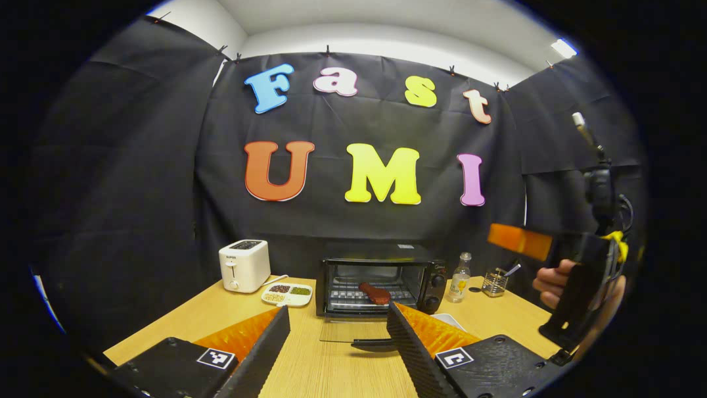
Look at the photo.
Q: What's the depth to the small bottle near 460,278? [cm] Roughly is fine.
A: 54 cm.
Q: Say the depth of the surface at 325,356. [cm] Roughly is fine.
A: 31 cm.
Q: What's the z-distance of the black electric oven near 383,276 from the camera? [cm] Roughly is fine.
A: 68 cm.
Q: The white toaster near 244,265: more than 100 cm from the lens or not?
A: No.
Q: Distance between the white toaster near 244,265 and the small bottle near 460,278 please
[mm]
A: 658 mm.
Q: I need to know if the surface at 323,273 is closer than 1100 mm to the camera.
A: Yes.
